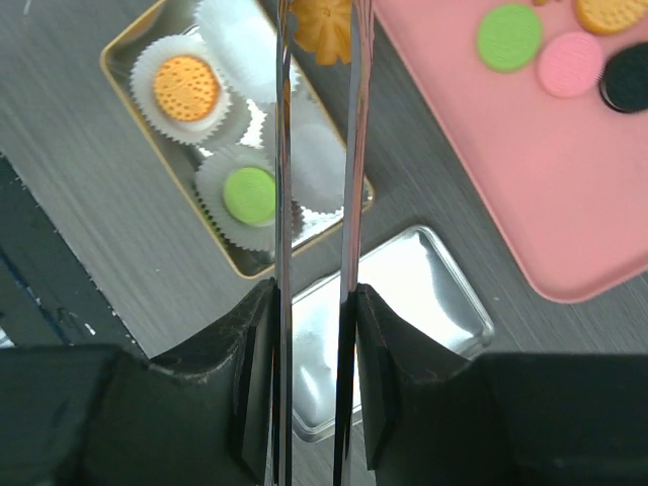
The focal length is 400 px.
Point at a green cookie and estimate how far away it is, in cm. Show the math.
Location: (509, 37)
Edge pixels: (478, 37), (541, 37)
Span in the image = 541 − 478 = 63 px
Actual span ≈ 4.3 cm
Depth = focal length × actual span ÷ span in the image = 400 × 4.3 ÷ 63 = 27.3 cm
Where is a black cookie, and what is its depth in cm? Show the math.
Location: (624, 81)
Edge pixels: (623, 50), (623, 112)
Span in the image = 112 − 50 = 62 px
Actual span ≈ 4.2 cm
Depth = focal length × actual span ÷ span in the image = 400 × 4.2 ÷ 62 = 27.1 cm
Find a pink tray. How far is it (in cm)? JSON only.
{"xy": [557, 167], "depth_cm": 29.6}
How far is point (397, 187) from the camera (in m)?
0.31
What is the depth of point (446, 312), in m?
0.33
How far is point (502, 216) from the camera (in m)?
0.31
